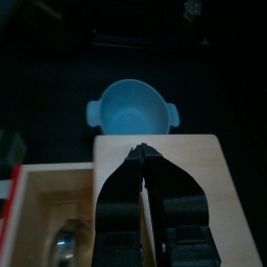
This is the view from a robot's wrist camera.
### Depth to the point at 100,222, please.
2.8 in.

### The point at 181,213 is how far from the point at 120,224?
1.0 in.

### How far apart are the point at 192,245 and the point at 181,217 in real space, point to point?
0.4 in.

